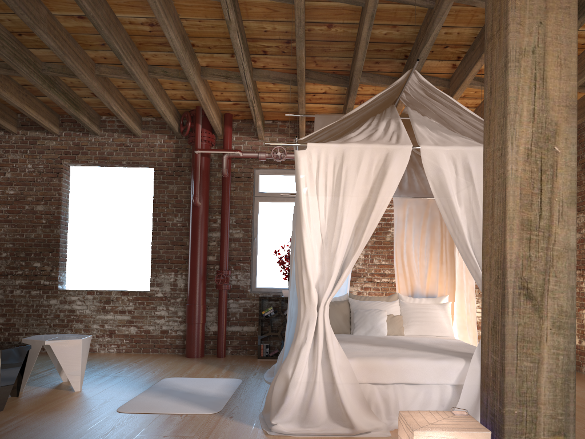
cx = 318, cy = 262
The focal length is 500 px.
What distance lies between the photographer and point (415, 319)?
5.61 meters

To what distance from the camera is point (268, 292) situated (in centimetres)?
728

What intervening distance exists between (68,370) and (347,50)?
13.7ft

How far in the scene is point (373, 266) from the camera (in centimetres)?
723

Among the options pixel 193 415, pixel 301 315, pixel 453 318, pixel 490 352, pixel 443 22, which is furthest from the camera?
pixel 453 318

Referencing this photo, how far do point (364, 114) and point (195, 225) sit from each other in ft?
11.6

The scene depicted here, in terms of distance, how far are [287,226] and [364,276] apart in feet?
4.36

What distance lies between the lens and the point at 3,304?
7.11 meters

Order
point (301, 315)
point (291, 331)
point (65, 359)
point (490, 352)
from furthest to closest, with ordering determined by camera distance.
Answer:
point (291, 331), point (65, 359), point (301, 315), point (490, 352)

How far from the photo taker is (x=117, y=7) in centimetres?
455

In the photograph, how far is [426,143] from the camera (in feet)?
12.3

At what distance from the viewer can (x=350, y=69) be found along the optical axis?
566 centimetres

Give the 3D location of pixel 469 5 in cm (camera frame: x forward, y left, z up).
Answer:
(443, -133, 226)

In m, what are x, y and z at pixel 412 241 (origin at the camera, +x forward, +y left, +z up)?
(5.94, -1.12, 0.25)

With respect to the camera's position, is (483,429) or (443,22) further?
(443,22)

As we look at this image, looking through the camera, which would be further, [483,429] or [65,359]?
[65,359]

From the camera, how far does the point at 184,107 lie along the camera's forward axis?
270 inches

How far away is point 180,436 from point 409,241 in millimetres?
3529

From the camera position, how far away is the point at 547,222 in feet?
6.64

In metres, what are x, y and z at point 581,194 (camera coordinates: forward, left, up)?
(6.33, -3.31, 0.86)

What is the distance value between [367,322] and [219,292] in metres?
2.43

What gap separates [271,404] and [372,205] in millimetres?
1633

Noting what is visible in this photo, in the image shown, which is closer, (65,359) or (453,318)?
(65,359)
